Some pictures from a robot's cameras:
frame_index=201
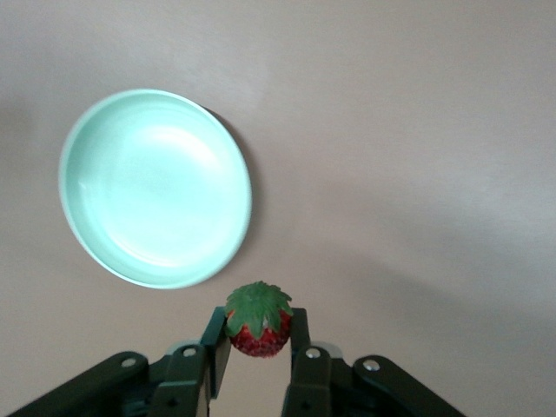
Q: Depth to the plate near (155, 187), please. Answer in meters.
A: about 0.351 metres
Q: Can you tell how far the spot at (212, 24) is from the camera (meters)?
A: about 0.318 metres
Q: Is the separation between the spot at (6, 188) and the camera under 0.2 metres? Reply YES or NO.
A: NO
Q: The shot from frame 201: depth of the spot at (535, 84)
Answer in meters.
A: about 0.292 metres
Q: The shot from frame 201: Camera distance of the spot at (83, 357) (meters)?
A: about 0.412 metres
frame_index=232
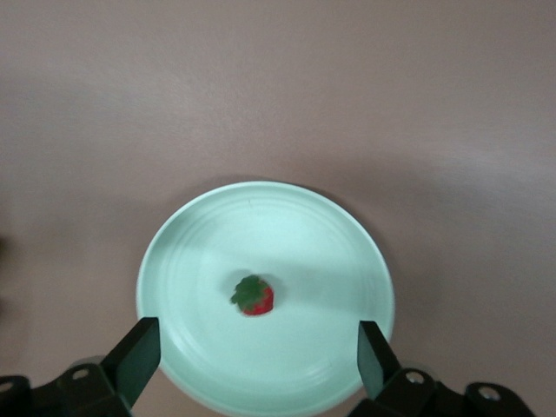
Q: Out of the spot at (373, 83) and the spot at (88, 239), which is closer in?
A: the spot at (373, 83)
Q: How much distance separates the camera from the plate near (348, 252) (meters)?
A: about 0.264 metres
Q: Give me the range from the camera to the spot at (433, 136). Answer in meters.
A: about 0.253 metres
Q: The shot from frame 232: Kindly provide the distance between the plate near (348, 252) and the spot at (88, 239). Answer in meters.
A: about 0.219 metres
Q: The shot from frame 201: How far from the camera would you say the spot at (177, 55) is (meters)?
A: about 0.328 metres
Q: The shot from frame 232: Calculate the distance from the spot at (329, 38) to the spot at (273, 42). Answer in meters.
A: about 0.041 metres
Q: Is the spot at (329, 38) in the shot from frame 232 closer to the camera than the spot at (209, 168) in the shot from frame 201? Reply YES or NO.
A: YES
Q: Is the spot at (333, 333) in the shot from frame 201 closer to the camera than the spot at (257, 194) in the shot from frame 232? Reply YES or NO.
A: NO
